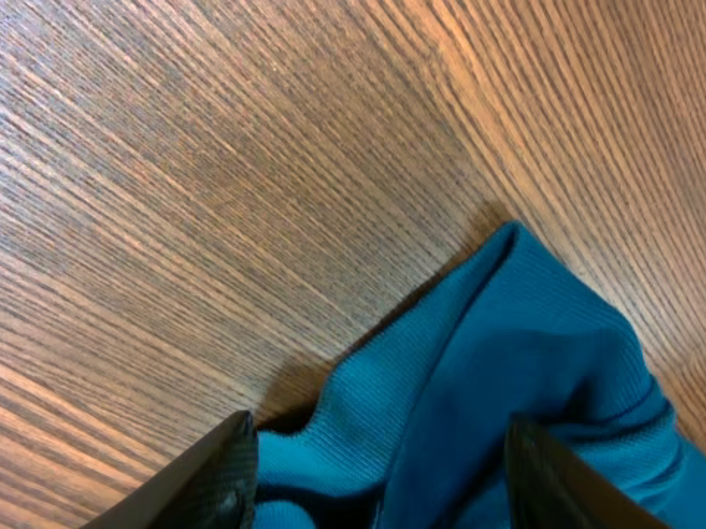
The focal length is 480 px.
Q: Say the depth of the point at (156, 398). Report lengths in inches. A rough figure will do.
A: Roughly 5 in.
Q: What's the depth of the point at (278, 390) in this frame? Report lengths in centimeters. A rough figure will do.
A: Looks like 14 cm.
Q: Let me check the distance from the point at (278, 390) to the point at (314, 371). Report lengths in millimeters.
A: Around 12 mm.
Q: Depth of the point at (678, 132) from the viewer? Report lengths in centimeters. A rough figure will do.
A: Roughly 14 cm.
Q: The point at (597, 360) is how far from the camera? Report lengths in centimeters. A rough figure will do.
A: Looks like 14 cm.
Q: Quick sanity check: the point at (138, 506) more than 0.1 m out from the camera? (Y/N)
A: N.
